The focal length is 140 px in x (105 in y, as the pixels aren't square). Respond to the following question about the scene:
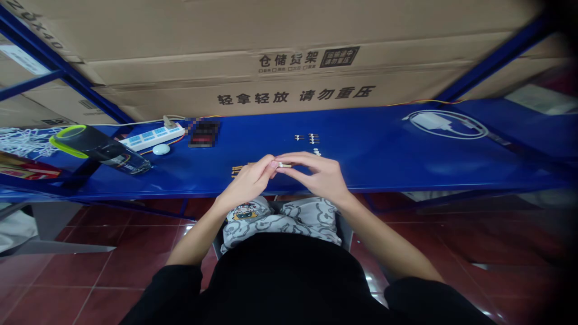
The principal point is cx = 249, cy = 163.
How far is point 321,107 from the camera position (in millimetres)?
503

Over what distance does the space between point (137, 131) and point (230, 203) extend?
1.916 feet

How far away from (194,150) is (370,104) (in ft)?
2.09

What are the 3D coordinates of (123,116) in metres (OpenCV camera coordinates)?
(-0.460, -0.227, 0.523)

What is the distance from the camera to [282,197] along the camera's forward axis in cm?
93.2

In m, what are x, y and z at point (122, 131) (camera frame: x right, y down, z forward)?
(-0.501, -0.162, 0.566)

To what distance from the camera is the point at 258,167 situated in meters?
0.25

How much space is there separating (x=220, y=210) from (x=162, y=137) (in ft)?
1.25

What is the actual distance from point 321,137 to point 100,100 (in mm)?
716

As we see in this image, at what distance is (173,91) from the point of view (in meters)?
0.44

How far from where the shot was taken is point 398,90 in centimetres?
45.7

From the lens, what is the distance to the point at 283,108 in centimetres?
50.7

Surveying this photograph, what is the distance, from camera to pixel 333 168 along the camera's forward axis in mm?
225

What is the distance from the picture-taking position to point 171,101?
48.0 centimetres

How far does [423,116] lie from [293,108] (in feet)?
1.24

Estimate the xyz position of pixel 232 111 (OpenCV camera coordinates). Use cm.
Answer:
(-6.1, -24.9, 52.4)

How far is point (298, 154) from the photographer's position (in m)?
0.25

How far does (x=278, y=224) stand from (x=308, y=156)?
375 millimetres
